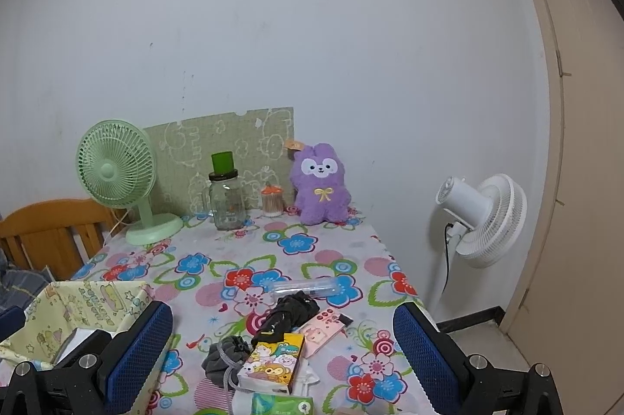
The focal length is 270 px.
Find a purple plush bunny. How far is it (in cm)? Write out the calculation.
Pixel: (321, 185)
Edges: (295, 189), (344, 180)
Size in the image = sqrt((344 - 295)**2 + (189 - 180)**2) = 50 px
Real size ~ 12.6 cm
Depth = focal length * real size / size in the image = 270 * 12.6 / 50 = 68.0 cm
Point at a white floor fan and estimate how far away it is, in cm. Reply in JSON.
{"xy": [480, 222], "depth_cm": 60.0}
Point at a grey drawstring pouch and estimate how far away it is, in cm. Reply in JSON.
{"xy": [226, 358], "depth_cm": 25.2}
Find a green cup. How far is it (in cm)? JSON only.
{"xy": [223, 163], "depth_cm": 60.8}
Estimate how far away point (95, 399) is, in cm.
4.7
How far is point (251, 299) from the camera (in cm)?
40.6
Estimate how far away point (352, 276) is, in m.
0.442
